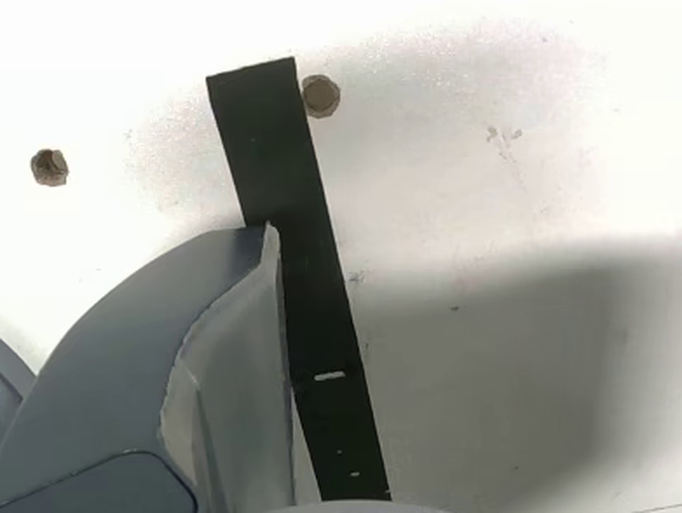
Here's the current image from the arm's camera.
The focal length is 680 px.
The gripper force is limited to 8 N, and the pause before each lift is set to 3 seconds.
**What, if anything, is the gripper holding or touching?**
The gripper is not visibly holding anything; its fingertip overlaps the black strip in view, but contact cannot be confirmed.

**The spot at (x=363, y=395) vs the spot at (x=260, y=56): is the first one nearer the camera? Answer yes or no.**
No.

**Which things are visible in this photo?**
Black strip, pale surface, two brownish round spots, grey gripper

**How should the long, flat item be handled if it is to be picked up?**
Grip gently across its narrow width

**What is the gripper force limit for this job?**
The gripper force limit is 8 N.

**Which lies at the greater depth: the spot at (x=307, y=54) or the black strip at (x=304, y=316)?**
The black strip at (x=304, y=316).

